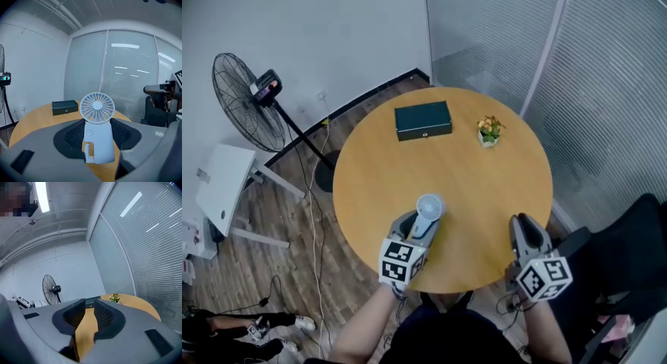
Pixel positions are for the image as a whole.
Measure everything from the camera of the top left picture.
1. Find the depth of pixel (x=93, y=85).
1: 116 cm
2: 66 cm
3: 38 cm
1
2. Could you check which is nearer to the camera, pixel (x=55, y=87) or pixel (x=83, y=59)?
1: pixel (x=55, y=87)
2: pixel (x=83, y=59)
2
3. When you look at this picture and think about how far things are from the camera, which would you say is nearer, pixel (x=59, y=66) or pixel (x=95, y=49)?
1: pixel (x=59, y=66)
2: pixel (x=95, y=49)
2
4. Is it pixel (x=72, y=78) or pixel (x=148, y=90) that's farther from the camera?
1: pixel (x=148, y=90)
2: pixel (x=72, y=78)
2
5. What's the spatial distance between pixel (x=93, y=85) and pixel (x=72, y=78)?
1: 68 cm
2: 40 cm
1
